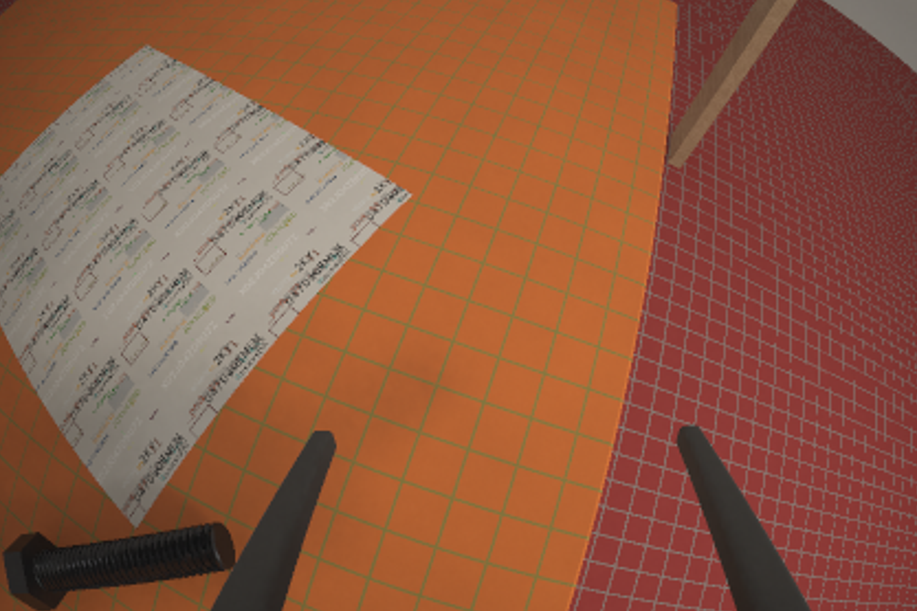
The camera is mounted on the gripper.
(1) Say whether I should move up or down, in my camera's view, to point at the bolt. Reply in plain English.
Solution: Going by the hand-eye camera, the hand must shift toward the bolt down.
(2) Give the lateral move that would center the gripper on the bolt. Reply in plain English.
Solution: To line the gripper up with the bolt, it needs to move 15.3 cm to the left.
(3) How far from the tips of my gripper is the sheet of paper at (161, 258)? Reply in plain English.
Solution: The Euclidean distance from the gripper fingertips to the sheet of paper is 19.9 cm.
